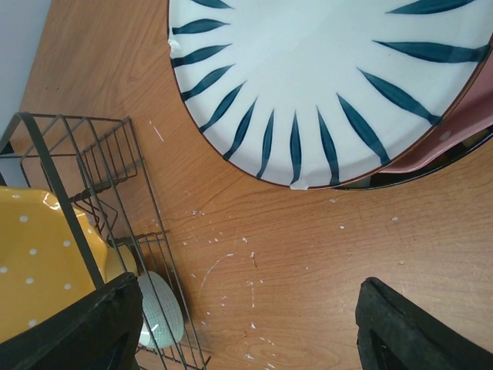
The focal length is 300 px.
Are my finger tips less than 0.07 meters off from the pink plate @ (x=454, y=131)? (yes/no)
no

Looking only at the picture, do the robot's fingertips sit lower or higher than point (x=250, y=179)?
lower

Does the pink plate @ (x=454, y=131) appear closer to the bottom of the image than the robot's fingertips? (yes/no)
no

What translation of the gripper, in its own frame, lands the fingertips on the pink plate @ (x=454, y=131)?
right: 0.098 meters, then up: 0.029 meters, then forward: 0.071 meters

